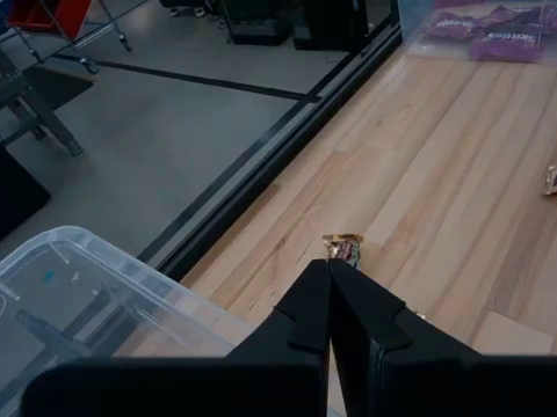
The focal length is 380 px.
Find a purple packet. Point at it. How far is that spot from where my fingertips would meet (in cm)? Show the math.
Where the fingertips would meet: at (323, 277), depth ≈ 11.0 cm
Purple packet: at (455, 27), depth ≈ 48.5 cm
Forward = object depth − fingertip depth = 48.5 − 11.0 = 37.5 cm
Right of the fingertips ≈ 20.7 cm
Down from the fingertips ≈ -26.0 cm
Total distance = √(forward² + right² + down²) = √(37.5² + 20.7² + (-26.0)²) = 50.1 cm
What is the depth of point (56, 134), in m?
2.328
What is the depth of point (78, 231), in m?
0.225
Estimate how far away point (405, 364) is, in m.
0.053
